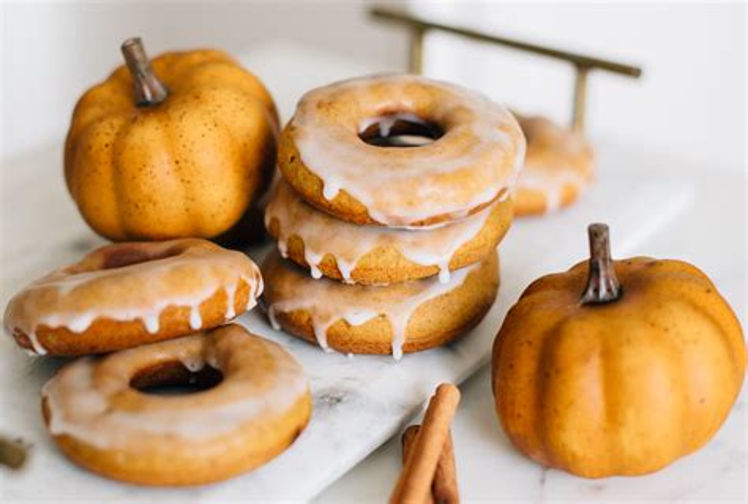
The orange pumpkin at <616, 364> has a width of 8.1 cm.
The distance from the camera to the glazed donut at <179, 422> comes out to 54.7 cm.
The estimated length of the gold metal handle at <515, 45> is 12.9 cm.
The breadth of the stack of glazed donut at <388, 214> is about 8.2 cm.
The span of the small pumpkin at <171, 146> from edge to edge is 8.1 cm.
